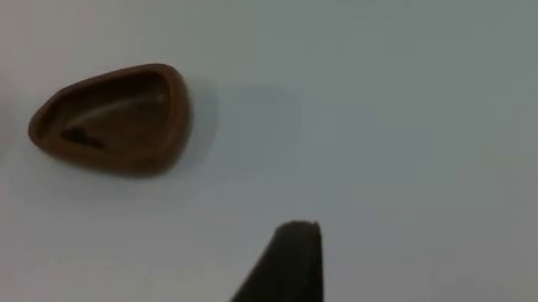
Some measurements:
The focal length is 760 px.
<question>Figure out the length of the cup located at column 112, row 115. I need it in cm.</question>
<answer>Looks like 9.7cm.</answer>
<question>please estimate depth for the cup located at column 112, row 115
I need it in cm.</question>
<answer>Maybe 47.3cm.</answer>
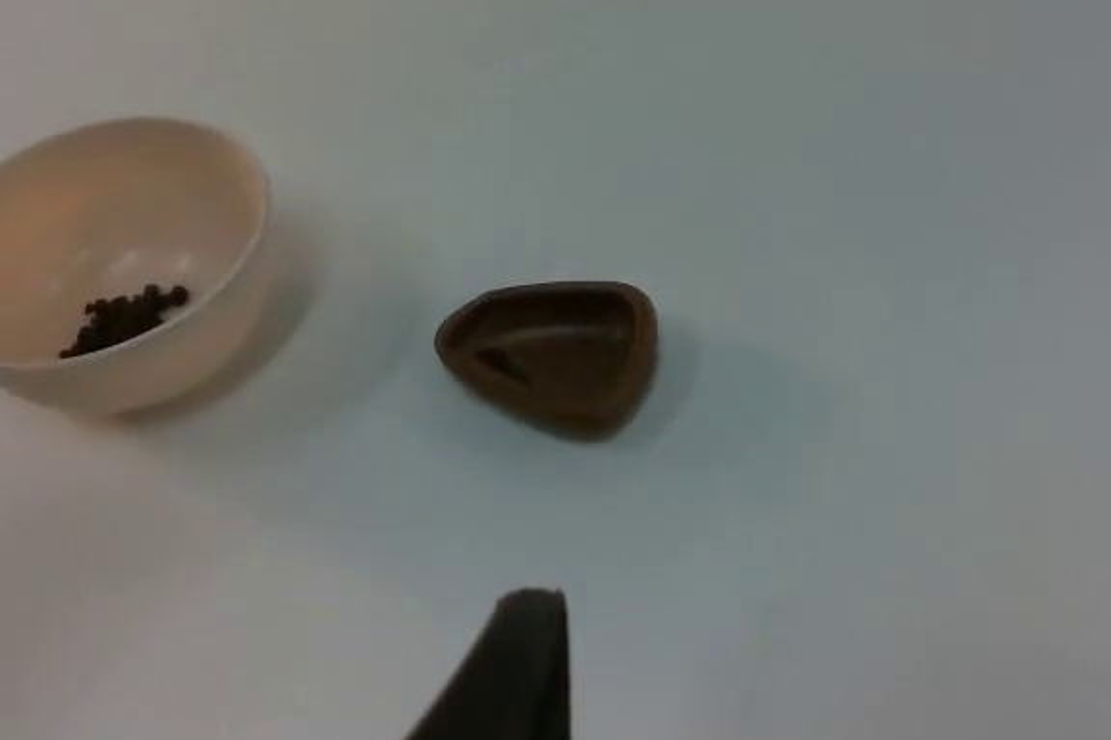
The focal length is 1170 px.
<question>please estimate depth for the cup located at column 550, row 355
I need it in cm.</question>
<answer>Maybe 49.7cm.</answer>
